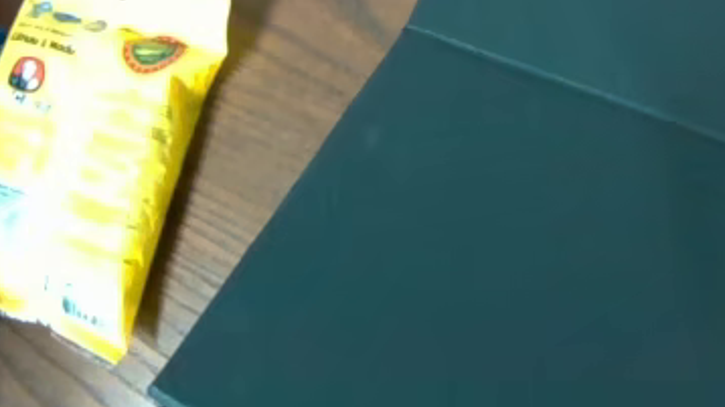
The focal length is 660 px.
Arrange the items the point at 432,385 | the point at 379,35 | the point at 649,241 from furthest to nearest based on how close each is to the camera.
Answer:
1. the point at 379,35
2. the point at 649,241
3. the point at 432,385

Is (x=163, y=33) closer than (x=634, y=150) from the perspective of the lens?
No

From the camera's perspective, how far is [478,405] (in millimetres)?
197

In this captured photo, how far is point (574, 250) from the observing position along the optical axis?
8.79 inches

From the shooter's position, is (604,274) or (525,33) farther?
(525,33)

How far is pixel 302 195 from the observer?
0.244 metres

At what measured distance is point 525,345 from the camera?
0.206m

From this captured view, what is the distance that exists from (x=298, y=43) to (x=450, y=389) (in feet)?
0.578

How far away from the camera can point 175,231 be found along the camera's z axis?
0.310 m

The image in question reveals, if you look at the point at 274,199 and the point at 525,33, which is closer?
the point at 525,33

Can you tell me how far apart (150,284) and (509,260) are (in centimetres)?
17.1

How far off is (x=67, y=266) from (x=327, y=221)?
12.9 centimetres

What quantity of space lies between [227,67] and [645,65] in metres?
0.185

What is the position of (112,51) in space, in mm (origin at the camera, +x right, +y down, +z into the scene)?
(-110, -67, 302)

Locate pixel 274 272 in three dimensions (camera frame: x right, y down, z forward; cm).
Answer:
(-3.0, 2.4, 22.8)

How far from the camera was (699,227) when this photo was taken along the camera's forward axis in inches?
8.84

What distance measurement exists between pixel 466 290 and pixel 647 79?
11.7 centimetres

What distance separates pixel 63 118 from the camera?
30.0 centimetres

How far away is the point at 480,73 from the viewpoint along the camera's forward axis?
0.882ft

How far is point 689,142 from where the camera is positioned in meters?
0.243

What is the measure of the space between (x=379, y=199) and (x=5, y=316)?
0.687ft

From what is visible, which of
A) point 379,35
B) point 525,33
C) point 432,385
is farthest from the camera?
point 379,35

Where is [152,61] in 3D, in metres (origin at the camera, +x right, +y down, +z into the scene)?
(-0.091, -0.062, 0.296)
